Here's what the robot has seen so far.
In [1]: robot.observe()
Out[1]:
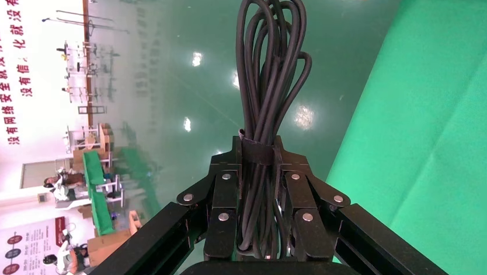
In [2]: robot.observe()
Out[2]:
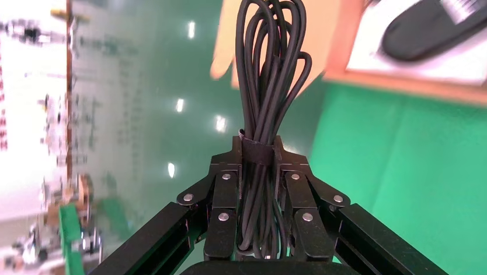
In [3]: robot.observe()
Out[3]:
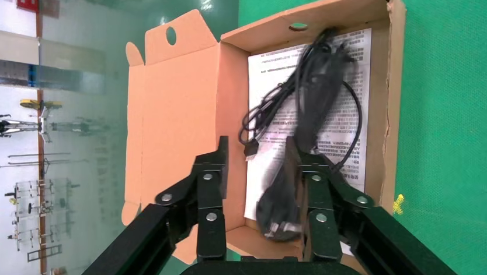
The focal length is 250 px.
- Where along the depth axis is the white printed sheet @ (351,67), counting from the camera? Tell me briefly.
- About 225 mm.
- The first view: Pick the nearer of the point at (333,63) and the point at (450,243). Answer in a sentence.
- The point at (450,243) is in front.
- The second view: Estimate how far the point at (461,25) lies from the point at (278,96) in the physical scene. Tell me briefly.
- About 245 mm apart.
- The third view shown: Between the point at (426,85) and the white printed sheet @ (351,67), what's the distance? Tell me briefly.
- approx 60 mm
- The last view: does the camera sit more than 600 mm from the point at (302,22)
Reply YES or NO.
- NO
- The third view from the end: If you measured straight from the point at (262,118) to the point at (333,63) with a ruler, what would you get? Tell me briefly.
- ~320 mm
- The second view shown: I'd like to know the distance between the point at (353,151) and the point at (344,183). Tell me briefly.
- approx 50 mm
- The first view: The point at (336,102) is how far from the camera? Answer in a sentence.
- Its depth is about 419 mm.
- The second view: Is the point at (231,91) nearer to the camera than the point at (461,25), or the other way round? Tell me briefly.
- Should be the point at (461,25).
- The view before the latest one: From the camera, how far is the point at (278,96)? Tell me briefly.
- Depth: 143 mm.
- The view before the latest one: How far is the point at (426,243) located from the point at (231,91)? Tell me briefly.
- ~423 mm
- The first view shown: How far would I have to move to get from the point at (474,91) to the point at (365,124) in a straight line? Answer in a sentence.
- My estimate is 129 mm.
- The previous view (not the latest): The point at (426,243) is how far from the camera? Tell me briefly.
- Approximately 291 mm.
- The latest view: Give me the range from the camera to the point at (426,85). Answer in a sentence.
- It's 188 mm away.
